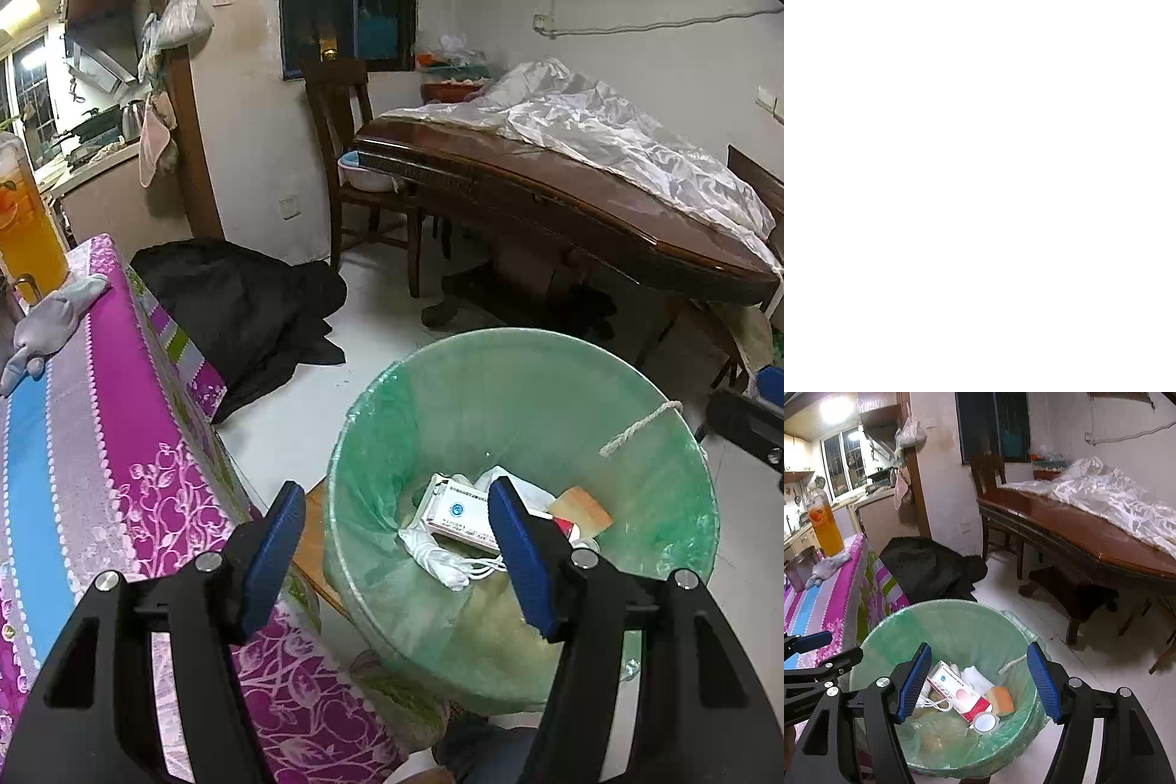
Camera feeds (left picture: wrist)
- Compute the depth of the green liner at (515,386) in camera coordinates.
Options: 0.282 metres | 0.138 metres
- 0.282 metres
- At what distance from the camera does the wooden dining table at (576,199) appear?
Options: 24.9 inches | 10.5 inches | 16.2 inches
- 16.2 inches
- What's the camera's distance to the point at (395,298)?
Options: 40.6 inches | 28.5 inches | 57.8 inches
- 57.8 inches
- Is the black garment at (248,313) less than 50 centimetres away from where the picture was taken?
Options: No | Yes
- No
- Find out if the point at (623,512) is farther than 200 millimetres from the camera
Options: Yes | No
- Yes
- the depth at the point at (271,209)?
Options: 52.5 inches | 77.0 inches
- 52.5 inches
